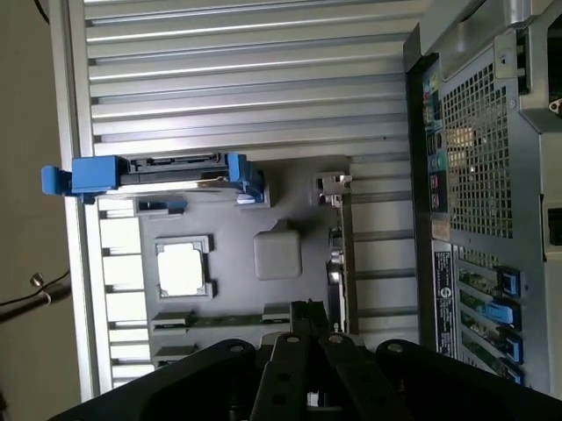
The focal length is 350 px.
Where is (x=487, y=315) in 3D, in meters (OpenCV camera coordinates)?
(0.135, 0.066, 0.223)

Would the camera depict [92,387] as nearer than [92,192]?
No

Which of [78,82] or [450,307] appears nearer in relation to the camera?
[450,307]

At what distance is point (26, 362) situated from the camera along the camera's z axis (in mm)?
1258

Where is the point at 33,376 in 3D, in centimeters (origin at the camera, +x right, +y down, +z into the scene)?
(-90.8, 59.8, 125.9)

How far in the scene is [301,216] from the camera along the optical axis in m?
0.35

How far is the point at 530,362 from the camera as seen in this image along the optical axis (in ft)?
0.65

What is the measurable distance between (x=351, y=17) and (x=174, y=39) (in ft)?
0.60

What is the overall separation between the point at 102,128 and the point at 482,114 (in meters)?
0.35

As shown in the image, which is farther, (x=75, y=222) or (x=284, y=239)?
(x=75, y=222)

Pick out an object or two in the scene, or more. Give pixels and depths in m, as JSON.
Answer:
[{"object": "silver processor", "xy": [183, 267], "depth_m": 0.340}, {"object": "ram", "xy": [220, 322], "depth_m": 0.339}, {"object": "blue-framed hard drive", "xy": [159, 174], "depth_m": 0.202}]

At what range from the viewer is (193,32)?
0.35m

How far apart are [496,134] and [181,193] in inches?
8.28

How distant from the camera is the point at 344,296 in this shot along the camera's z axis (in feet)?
0.90

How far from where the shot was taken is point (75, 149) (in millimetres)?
366

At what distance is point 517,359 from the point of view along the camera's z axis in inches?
8.12

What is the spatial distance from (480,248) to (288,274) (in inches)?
5.56

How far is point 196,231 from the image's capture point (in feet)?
1.16
